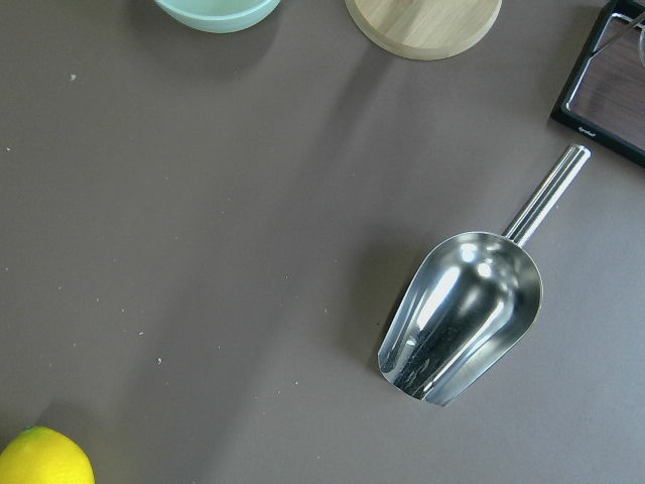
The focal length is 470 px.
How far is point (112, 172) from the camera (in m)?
0.40
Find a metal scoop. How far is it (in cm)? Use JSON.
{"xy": [464, 314], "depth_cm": 38.2}
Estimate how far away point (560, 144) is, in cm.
42.3
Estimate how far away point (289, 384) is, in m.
0.38
